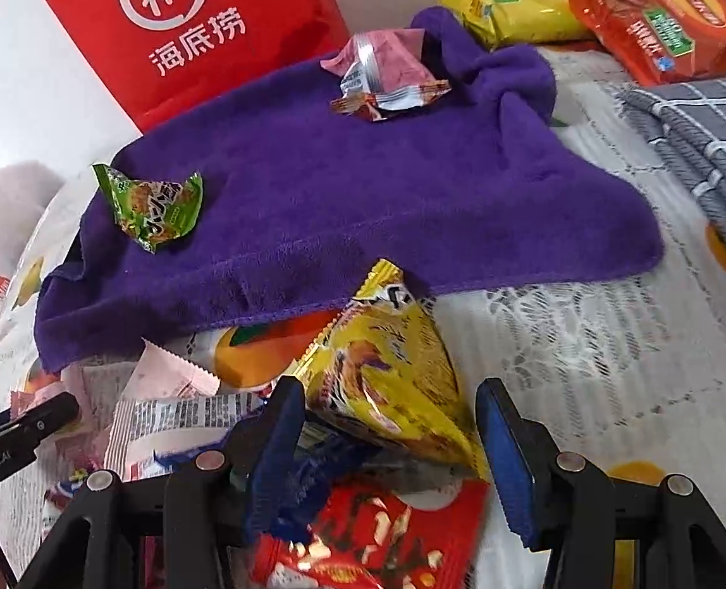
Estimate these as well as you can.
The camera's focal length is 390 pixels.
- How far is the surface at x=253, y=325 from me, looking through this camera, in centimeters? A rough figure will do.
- 18 centimeters
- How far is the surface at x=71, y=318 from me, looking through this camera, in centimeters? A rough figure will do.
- 19 centimeters
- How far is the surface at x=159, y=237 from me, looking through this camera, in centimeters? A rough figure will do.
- 23 centimeters
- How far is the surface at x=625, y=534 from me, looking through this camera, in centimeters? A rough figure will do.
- 6 centimeters
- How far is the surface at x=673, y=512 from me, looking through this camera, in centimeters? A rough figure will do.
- 5 centimeters
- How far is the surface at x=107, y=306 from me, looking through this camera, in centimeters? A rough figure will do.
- 18 centimeters
